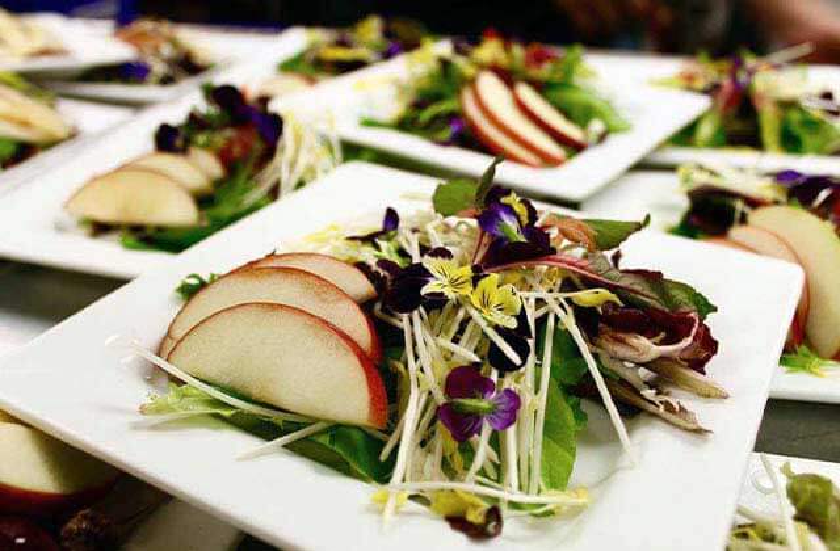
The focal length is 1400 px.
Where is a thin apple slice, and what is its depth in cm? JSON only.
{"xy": [285, 364], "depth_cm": 48.2}
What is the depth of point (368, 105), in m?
0.865
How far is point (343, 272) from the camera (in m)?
0.528
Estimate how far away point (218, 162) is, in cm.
76.6
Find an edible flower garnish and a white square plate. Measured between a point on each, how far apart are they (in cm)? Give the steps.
Edible flower garnish: pixel (475, 404), depth ≈ 47.3 cm
White square plate: pixel (462, 160), depth ≈ 74.9 cm
Offset in the image plane ≈ 10.5 cm
Depth offset = 74.9 - 47.3 = 27.6 cm
Distance = sqrt(offset in the image plane^2 + depth offset^2) = sqrt(10.5^2 + 27.6^2) = 29.5 cm
